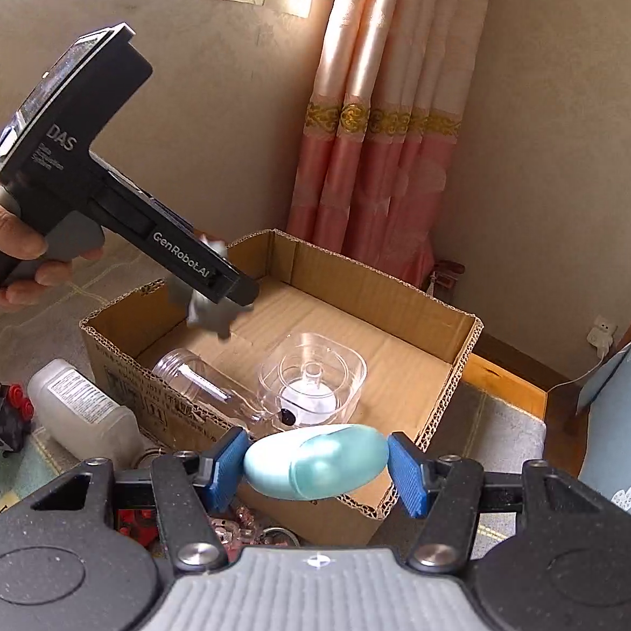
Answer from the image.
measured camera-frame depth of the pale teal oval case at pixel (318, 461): 4.6 inches
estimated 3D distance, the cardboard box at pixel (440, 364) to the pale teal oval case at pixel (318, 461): 12.6 inches
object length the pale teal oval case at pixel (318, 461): 1.8 inches
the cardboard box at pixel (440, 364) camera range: 16.1 inches
